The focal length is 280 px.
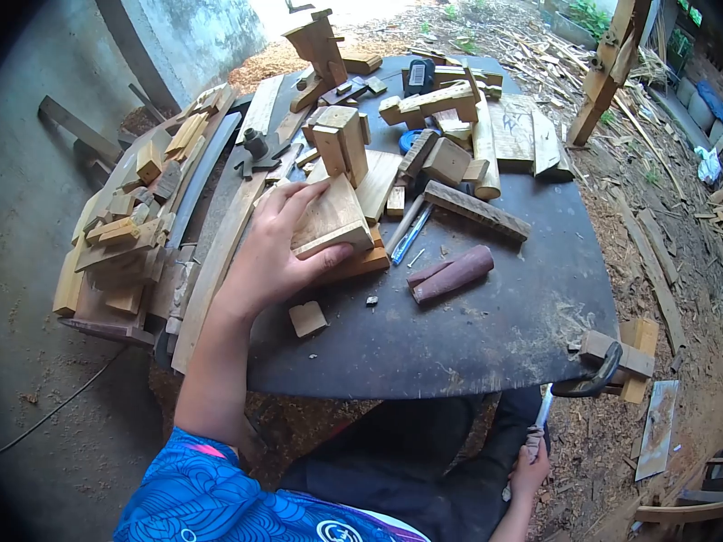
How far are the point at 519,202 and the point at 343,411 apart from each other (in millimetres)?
896

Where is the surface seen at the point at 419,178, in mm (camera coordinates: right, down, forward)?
(84, -135, 386)

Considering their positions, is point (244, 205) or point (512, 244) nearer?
point (512, 244)

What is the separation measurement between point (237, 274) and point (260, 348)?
11.5 centimetres

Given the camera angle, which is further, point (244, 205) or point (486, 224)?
point (244, 205)

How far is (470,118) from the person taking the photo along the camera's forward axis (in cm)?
36.5

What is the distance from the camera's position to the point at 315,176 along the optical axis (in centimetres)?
38.1

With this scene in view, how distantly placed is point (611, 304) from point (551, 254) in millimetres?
123

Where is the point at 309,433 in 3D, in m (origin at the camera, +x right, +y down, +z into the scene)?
(-0.202, 0.611, 0.912)

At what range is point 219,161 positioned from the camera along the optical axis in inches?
23.36

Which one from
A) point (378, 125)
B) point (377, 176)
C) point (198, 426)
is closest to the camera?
point (198, 426)

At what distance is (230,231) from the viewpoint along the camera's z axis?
1.304 ft

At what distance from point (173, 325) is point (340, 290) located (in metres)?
0.258

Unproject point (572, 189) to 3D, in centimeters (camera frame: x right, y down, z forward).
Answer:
(34.6, -13.8, 34.6)

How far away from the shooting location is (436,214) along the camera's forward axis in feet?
1.190

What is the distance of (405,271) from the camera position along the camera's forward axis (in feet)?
1.107

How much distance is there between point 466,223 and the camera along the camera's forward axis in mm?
351

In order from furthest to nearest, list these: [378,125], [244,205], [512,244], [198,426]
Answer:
[378,125] → [244,205] → [512,244] → [198,426]

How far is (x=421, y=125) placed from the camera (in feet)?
1.353

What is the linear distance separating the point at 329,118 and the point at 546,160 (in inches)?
12.81

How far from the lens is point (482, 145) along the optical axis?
0.347 meters

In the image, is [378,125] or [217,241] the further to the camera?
[378,125]

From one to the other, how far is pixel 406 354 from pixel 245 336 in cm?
18.0
